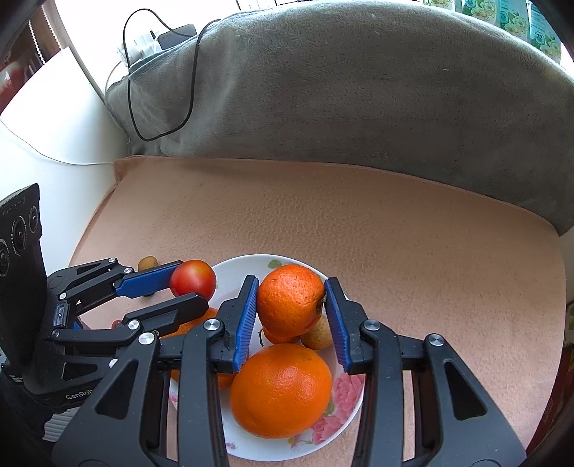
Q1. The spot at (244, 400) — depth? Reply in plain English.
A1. The distance between the lens and the spot at (244, 400) is 9.9cm.

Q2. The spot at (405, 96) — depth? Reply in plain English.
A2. The distance between the lens and the spot at (405, 96) is 13.4cm.

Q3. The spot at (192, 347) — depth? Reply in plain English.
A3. The distance between the lens and the spot at (192, 347) is 6.3cm.

